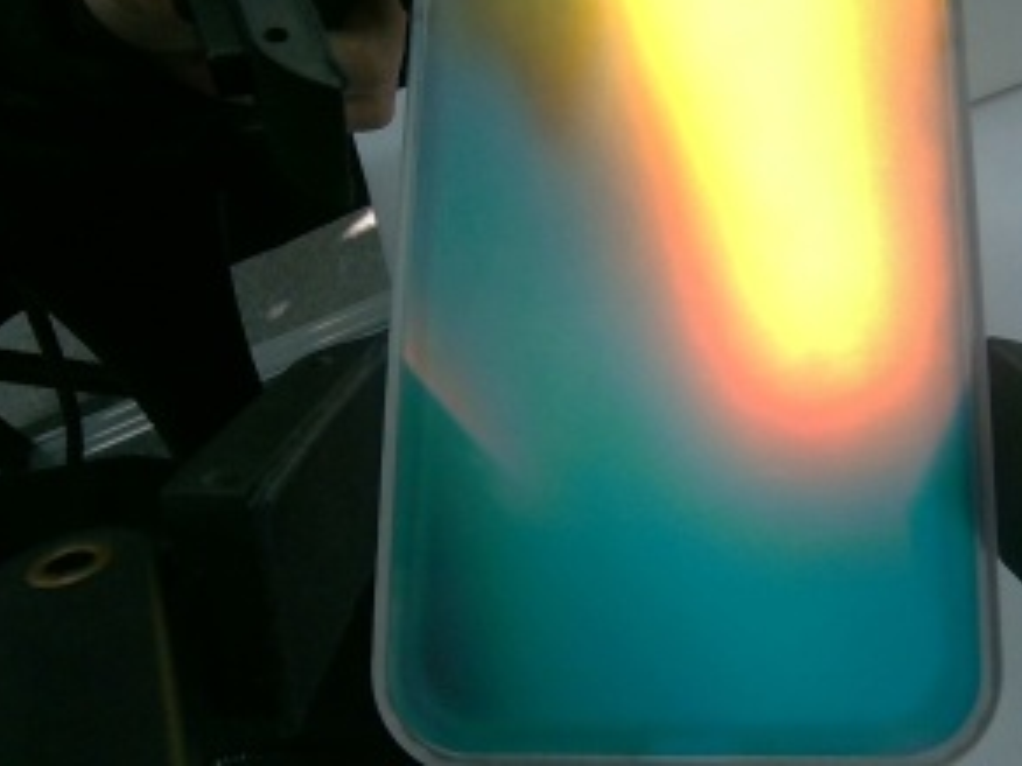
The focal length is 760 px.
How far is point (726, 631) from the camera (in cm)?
7.5
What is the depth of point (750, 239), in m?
0.082
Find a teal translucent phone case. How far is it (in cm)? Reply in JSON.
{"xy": [687, 582], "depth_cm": 7.6}
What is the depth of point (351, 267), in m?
1.722
